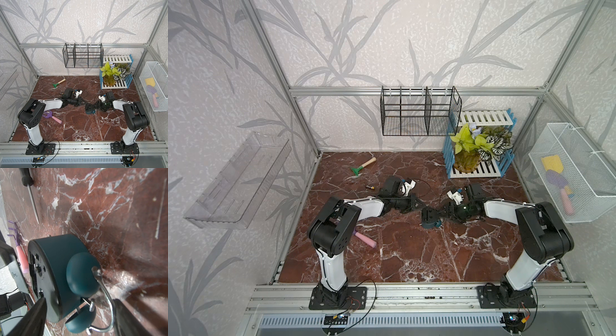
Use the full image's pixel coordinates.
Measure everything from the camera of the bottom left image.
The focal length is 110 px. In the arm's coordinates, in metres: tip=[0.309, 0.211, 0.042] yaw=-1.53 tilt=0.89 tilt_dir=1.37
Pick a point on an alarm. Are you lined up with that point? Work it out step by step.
Alarm: at (61, 251)
Where the gripper would land if lowered vertically: (78, 302)
Error right in the image ≈ -0.028 m
Error up in the image ≈ 0.037 m
Image right, in the arm's axes = (cos(yaw), sin(yaw)) = (cos(-1.53), sin(-1.53)) = (0.041, -0.999)
Image up, in the arm's axes = (-sin(yaw), cos(yaw)) = (0.999, 0.041)
Move = error right × image right + error up × image up = -0.028 × (0.041, -0.999) + 0.037 × (0.999, 0.041) = (0.036, 0.029) m
Goal = tip + move = (0.309, 0.211) + (0.036, 0.029) = (0.345, 0.240) m
Length of the move = √(0.036² + 0.029²) = 0.046 m
Lined up (within 0.02 m)? 0.046 ≥ 0.02, so no
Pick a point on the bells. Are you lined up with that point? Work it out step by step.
Bells: at (82, 274)
Where the gripper would land if lowered vertically: (78, 302)
Error right in the image ≈ 0.005 m
Error up in the image ≈ 0.030 m
Image right, in the arm's axes = (cos(yaw), sin(yaw)) = (cos(-1.53), sin(-1.53)) = (0.041, -0.999)
Image up, in the arm's axes = (-sin(yaw), cos(yaw)) = (0.999, 0.041)
Move = error right × image right + error up × image up = 0.005 × (0.041, -0.999) + 0.030 × (0.999, 0.041) = (0.030, -0.004) m
Goal = tip + move = (0.309, 0.211) + (0.030, -0.004) = (0.339, 0.207) m
Length of the move = √(0.030² + (-0.004)²) = 0.030 m
Lined up (within 0.02 m)? 0.030 ≥ 0.02, so no
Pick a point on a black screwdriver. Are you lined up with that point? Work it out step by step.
Black screwdriver: at (26, 176)
Where the gripper would land if lowered vertically: (78, 302)
Error right in the image ≈ -0.180 m
Error up in the image ≈ 0.131 m
Image right, in the arm's axes = (cos(yaw), sin(yaw)) = (cos(-1.53), sin(-1.53)) = (0.041, -0.999)
Image up, in the arm's axes = (-sin(yaw), cos(yaw)) = (0.999, 0.041)
Move = error right × image right + error up × image up = -0.180 × (0.041, -0.999) + 0.131 × (0.999, 0.041) = (0.123, 0.185) m
Goal = tip + move = (0.309, 0.211) + (0.123, 0.185) = (0.432, 0.396) m
Length of the move = √(0.123² + 0.185²) = 0.222 m
Lined up (within 0.02 m)? 0.222 ≥ 0.02, so no
